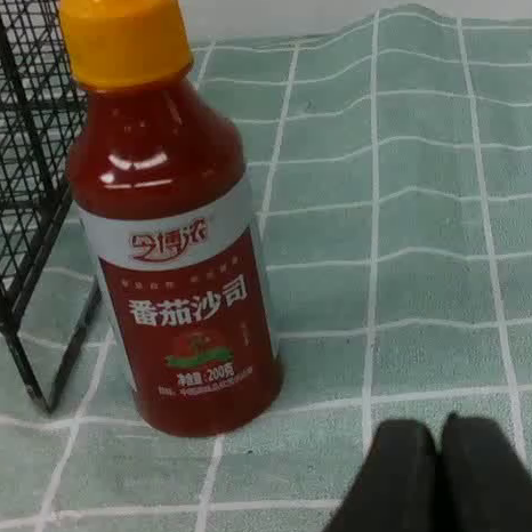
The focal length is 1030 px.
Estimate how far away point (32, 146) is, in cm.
36.9
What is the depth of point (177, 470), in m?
0.327
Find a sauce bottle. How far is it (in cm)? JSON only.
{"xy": [166, 186], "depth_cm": 28.7}
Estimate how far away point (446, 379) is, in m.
0.352
